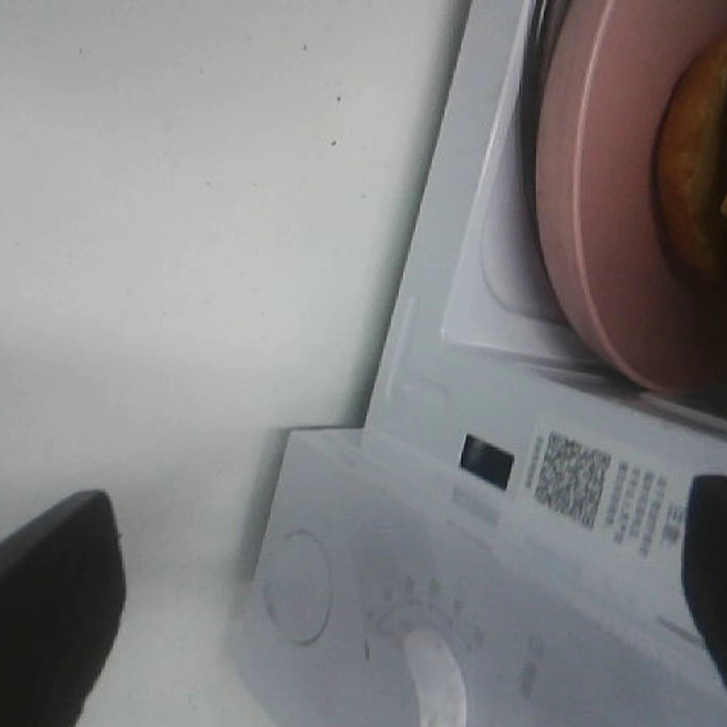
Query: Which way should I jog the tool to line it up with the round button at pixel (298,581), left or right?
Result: left
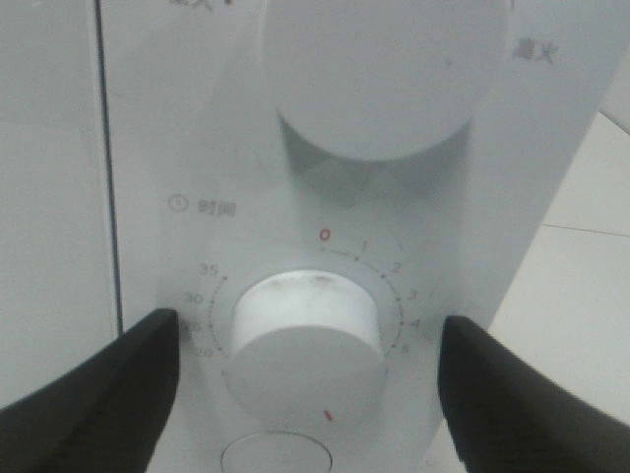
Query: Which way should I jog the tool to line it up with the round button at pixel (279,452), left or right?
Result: left
